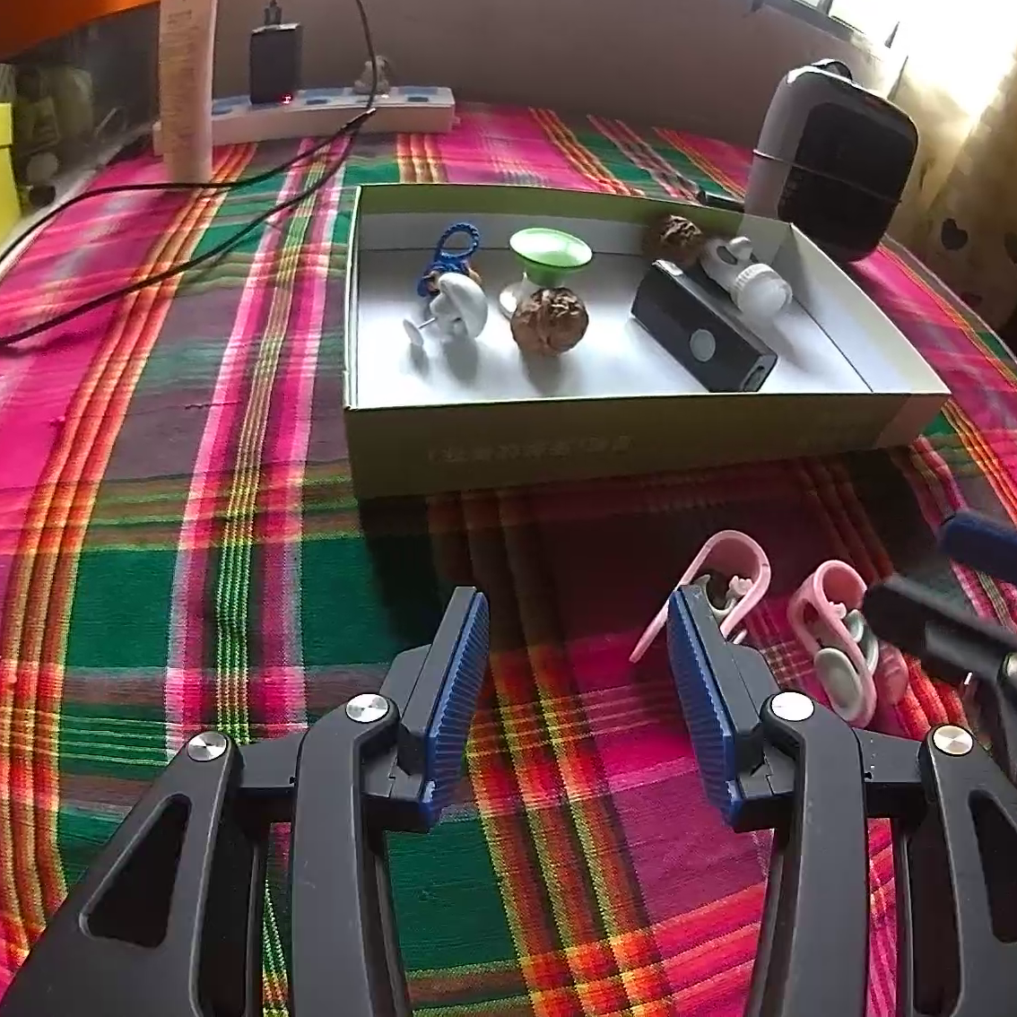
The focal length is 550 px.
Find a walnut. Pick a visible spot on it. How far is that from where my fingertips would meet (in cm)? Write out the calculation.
Where the fingertips would meet: pixel (575, 604), depth ≈ 13.1 cm
Walnut: pixel (549, 322), depth ≈ 19.0 cm
Ahead = object depth − fingertip depth = 19.0 − 13.1 = 5.9 cm
Right of the fingertips ≈ -0.9 cm
Down from the fingertips ≈ -8.3 cm
Distance = √(ahead² + right² + down²) = √(5.9² + (-0.9)² + (-8.3)²) = 10.2 cm
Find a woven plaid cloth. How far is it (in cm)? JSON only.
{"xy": [120, 545], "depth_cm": 11.9}
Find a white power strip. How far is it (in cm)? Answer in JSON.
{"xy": [414, 108], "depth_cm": 34.9}
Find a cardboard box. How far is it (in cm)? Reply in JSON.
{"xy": [465, 415], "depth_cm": 13.5}
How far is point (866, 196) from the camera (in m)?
0.315
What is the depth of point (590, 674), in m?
0.133
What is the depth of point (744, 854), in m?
0.107
